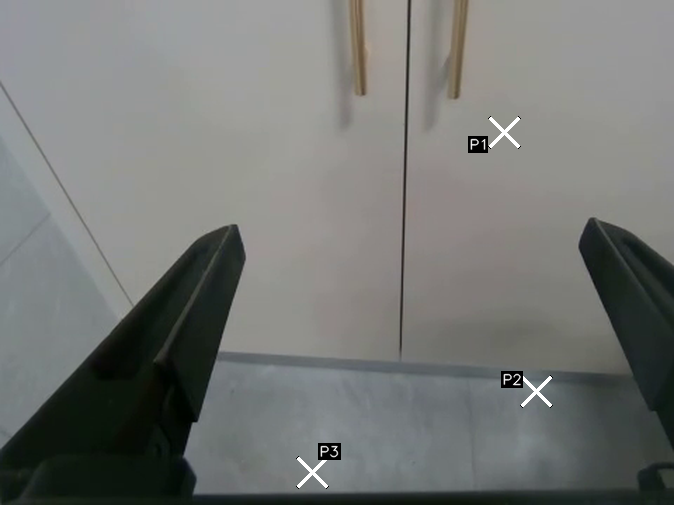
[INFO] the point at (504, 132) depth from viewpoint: 0.41 metres
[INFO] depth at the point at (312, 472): 0.68 metres
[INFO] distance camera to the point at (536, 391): 0.73 metres
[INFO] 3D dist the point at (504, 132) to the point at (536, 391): 0.50 metres
